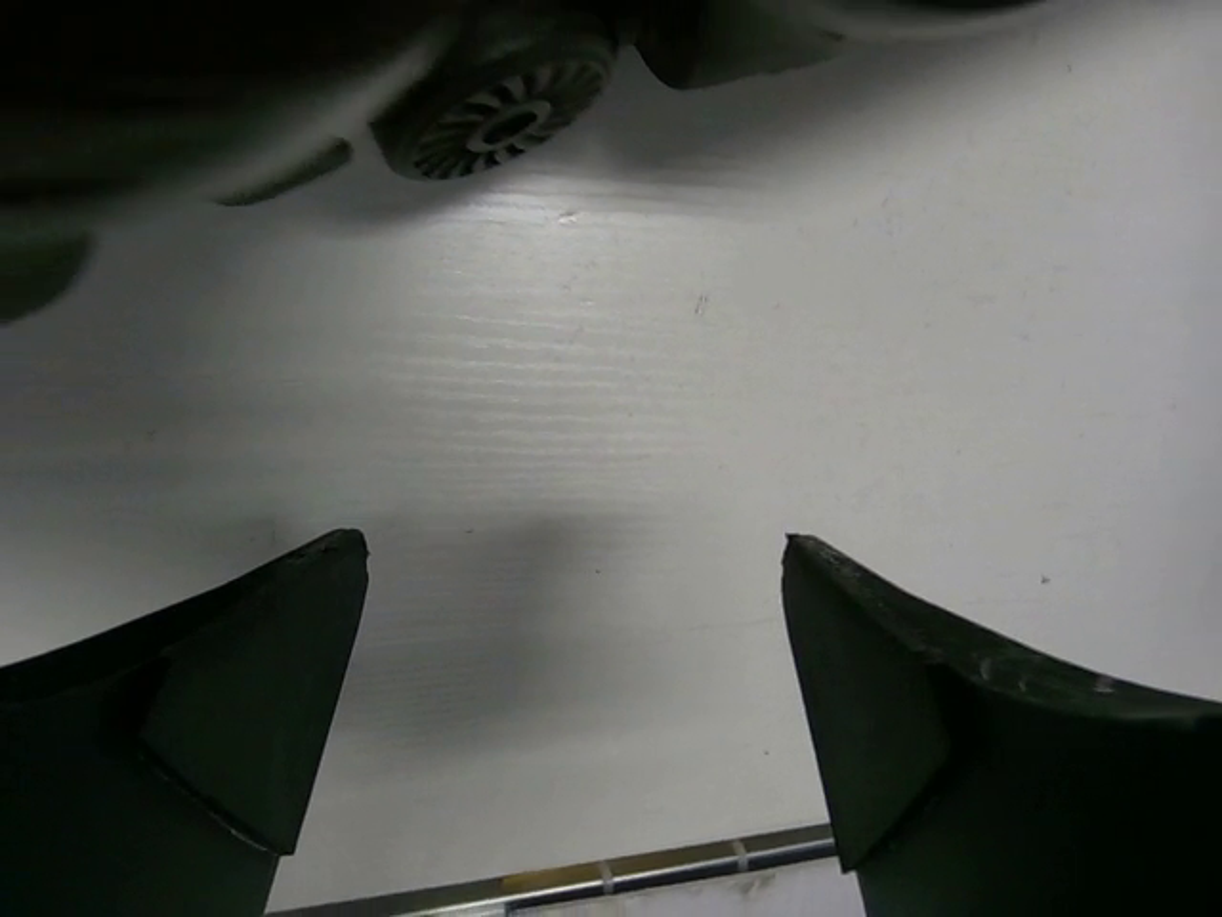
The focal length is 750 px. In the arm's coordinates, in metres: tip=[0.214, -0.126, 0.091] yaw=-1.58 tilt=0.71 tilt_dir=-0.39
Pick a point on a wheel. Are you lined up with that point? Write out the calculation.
Wheel: at (501, 109)
Spot straight below the gripper: (502, 454)
Error right in the image ≈ -0.009 m
Error up in the image ≈ 0.084 m
Image right, in the arm's axes = (cos(yaw), sin(yaw)) = (cos(-1.58), sin(-1.58)) = (-0.009, -1.000)
Image up, in the arm's axes = (-sin(yaw), cos(yaw)) = (1.000, -0.009)
Move = error right · image right + error up · image up = -0.009 · (-0.009, -1.000) + 0.084 · (1.000, -0.009) = (0.084, 0.008) m
Target = tip + move = (0.214, -0.126) + (0.084, 0.008) = (0.298, -0.118) m
Distance to move = √(0.084² + 0.008²) = 0.084 m
Lined up (within 0.02 m)? 0.084 ≥ 0.02, so no
